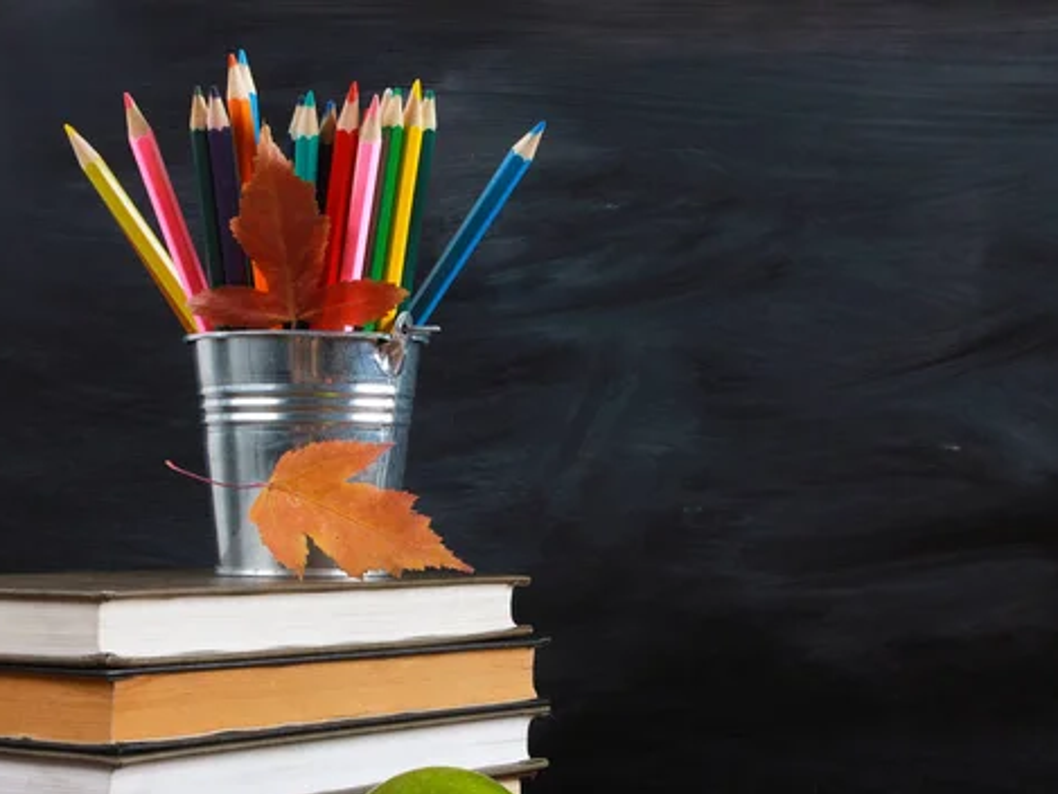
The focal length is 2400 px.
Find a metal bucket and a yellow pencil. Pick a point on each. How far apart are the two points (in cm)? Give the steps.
Metal bucket: pixel (296, 413), depth ≈ 78.4 cm
Yellow pencil: pixel (134, 228), depth ≈ 79.8 cm
Offset in the image plane ≈ 8.3 cm
Depth offset = 79.8 − 78.4 = 1.4 cm
Total distance = √(offset in the image plane² + depth offset²) = √(8.3² + 1.4²) = 8.4 cm
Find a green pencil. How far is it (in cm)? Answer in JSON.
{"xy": [420, 195], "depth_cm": 81.2}
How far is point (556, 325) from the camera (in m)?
0.944
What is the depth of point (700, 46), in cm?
94.4
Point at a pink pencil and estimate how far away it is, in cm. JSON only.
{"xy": [163, 201], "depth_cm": 80.2}
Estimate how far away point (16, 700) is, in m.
0.702
